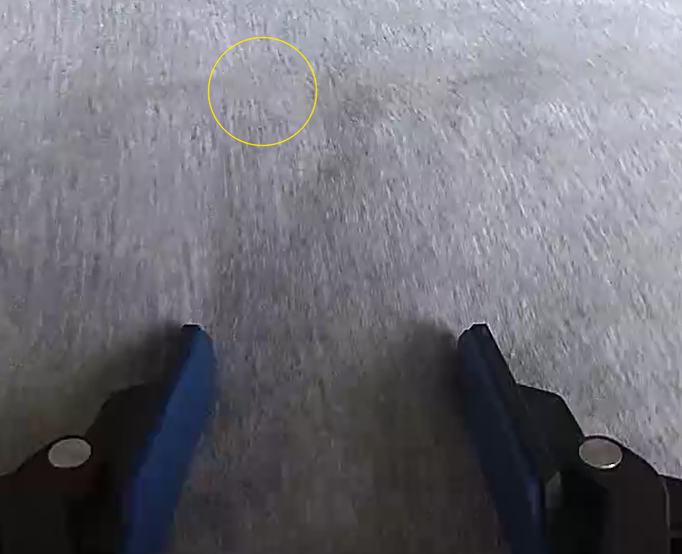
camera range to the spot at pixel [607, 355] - 12.5 centimeters
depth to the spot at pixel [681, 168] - 15.9 centimeters
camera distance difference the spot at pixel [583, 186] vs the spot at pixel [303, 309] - 2.8 centimeters
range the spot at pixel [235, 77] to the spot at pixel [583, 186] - 11.0 centimeters
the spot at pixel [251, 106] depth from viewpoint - 16.1 centimeters
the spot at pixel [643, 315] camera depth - 13.0 centimeters
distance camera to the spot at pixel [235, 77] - 17.1 centimeters
